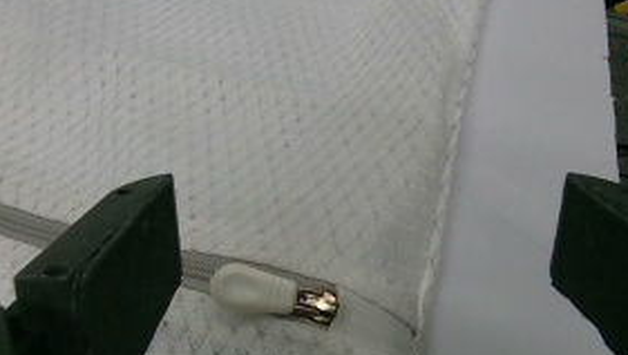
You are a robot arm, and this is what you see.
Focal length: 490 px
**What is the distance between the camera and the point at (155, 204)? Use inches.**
It's about 3.4 inches away.

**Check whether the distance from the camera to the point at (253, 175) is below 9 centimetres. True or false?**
False

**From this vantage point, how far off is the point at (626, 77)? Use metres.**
1.103 metres.

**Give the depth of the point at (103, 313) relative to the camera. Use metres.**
That's 0.070 metres.

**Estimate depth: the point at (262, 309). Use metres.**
Looks like 0.134 metres.

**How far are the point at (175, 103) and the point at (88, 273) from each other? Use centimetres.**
I'd say 12.4 centimetres.

